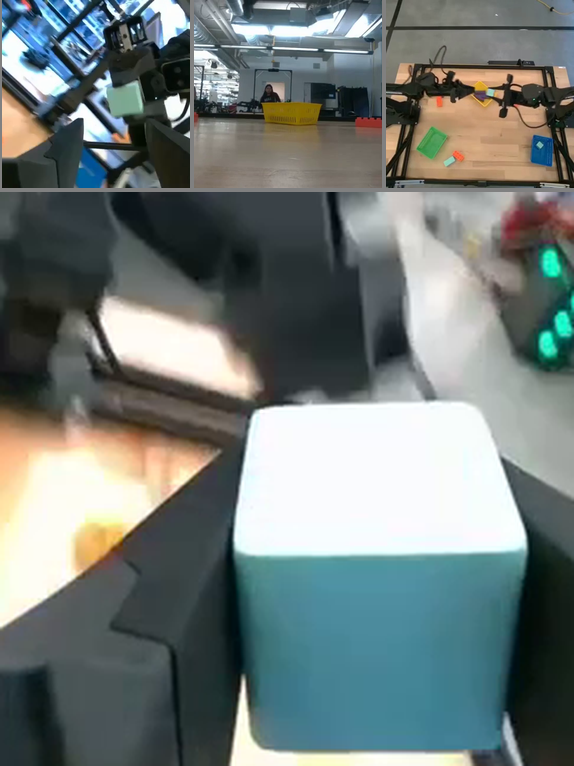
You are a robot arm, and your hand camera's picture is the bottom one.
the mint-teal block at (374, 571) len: 4 cm
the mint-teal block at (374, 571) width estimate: 3 cm
